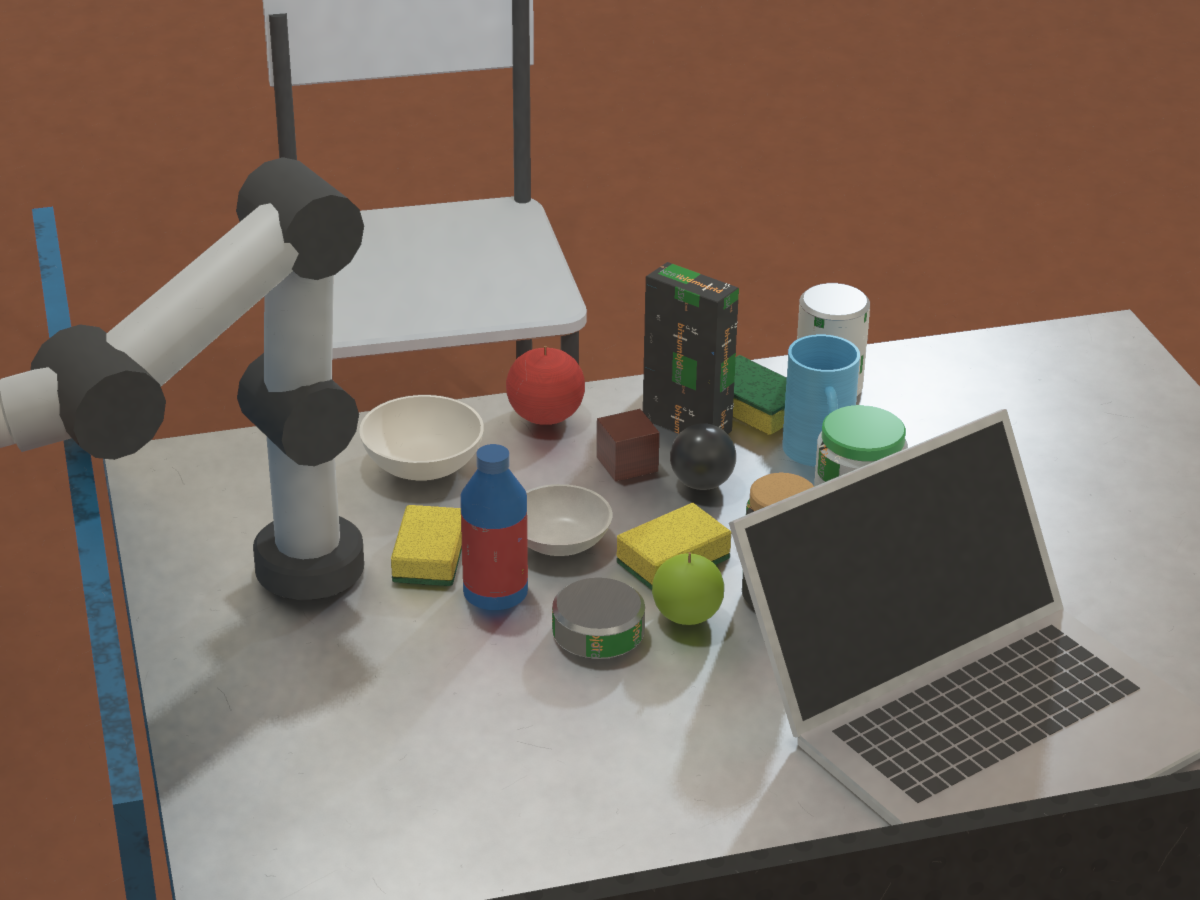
distance camera the cube near column 627, row 444
(in metres) Leave out the unit.
2.3
distance camera the bowl near column 565, row 519
(in metres) Leave out the unit.
2.3
distance camera the ball near column 703, row 456
(in metres) Leave out the unit.
2.3
distance camera the bottle near column 494, row 533
(in metres) Leave out the unit.
2.1
distance camera the surface at column 344, row 561
(in metres) Leave out the unit.
2.2
